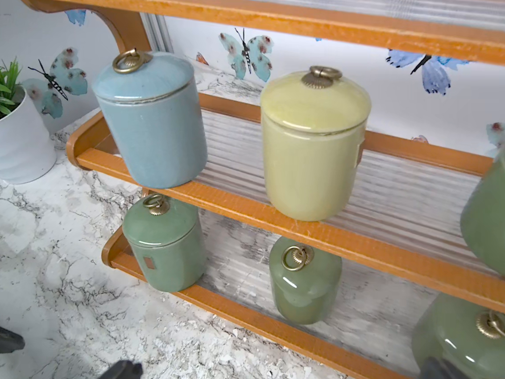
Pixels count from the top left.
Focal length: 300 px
How wide is the blue-grey canister at pixel column 144, row 89 from the gripper's point of view? approximately 74 mm
